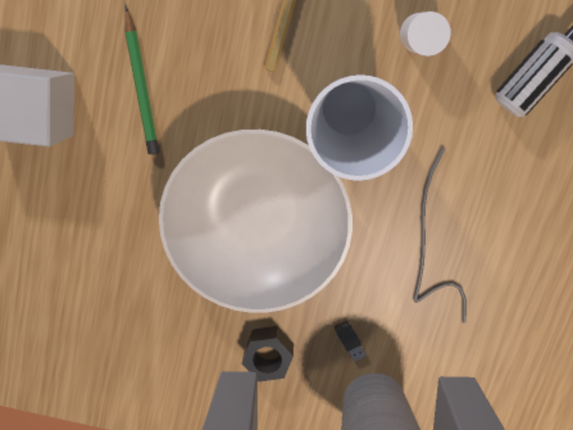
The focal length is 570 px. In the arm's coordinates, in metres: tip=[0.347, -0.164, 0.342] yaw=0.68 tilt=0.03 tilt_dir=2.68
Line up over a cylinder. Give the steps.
Cylinder: pixel (424, 32)
Spot straight below the gripper: (316, 129)
Gap right in the picture ≈ 0.074 m
Gap up in the picture ≈ 0.066 m
Picture right, in the arm's axes = (cos(yaw), sin(yaw)) = (cos(0.68), sin(0.68)) = (0.778, 0.629)
Picture up, in the arm's axes = (-sin(yaw), cos(yaw)) = (-0.629, 0.778)
Move = gap right * picture right + gap up * picture up = 0.074 * (0.778, 0.629) + 0.066 * (-0.629, 0.778) = (0.016, 0.098) m
New position = tip + move = (0.347, -0.164) + (0.016, 0.098) = (0.363, -0.066) m
Length of the move = sqrt(0.016^2 + 0.098^2) = 0.099 m
Already lined up (within 0.02 m)? 0.099 >= 0.02, so no
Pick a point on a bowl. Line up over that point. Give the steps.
Bowl: pixel (255, 221)
Spot straight below the gripper: (316, 129)
Gap right in the picture ≈ -0.046 m
Gap up in the picture ≈ -0.087 m
Picture right, in the arm's axes = (cos(yaw), sin(yaw)) = (cos(0.68), sin(0.68)) = (0.778, 0.629)
Picture up, in the arm's axes = (-sin(yaw), cos(yaw)) = (-0.629, 0.778)
Move = gap right * picture right + gap up * picture up = -0.046 * (0.778, 0.629) + (-0.087) * (-0.629, 0.778) = (0.019, -0.097) m
New position = tip + move = (0.347, -0.164) + (0.019, -0.097) = (0.366, -0.261) m
Length of the move = sqrt(0.019^2 + (-0.097)^2) = 0.099 m
Already lined up (within 0.02 m)? 0.099 >= 0.02, so no
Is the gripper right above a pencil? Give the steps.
Pencil: pixel (140, 85)
Spot straight below the gripper: (316, 129)
Gap right in the picture ≈ -0.135 m
Gap up in the picture ≈ 0.021 m
Picture right, in the arm's axes = (cos(yaw), sin(yaw)) = (cos(0.68), sin(0.68)) = (0.778, 0.629)
Picture up, in the arm's axes = (-sin(yaw), cos(yaw)) = (-0.629, 0.778)
Move = gap right * picture right + gap up * picture up = -0.135 * (0.778, 0.629) + 0.021 * (-0.629, 0.778) = (-0.118, -0.069) m
New position = tip + move = (0.347, -0.164) + (-0.118, -0.069) = (0.229, -0.233) m
Length of the move = sqrt((-0.118)^2 + (-0.069)^2) = 0.137 m
Lined up (within 0.02 m)? 0.137 >= 0.02, so no
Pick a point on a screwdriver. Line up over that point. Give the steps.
Screwdriver: pixel (548, 62)
Spot straight below the gripper: (316, 129)
Gap right in the picture ≈ 0.164 m
Gap up in the picture ≈ 0.047 m
Picture right, in the arm's axes = (cos(yaw), sin(yaw)) = (cos(0.68), sin(0.68)) = (0.778, 0.629)
Picture up, in the arm's axes = (-sin(yaw), cos(yaw)) = (-0.629, 0.778)
Move = gap right * picture right + gap up * picture up = 0.164 * (0.778, 0.629) + 0.047 * (-0.629, 0.778) = (0.098, 0.140) m
New position = tip + move = (0.347, -0.164) + (0.098, 0.140) = (0.445, -0.024) m
Length of the move = sqrt(0.098^2 + 0.140^2) = 0.171 m
Already lined up (within 0.02 m)? 0.171 >= 0.02, so no
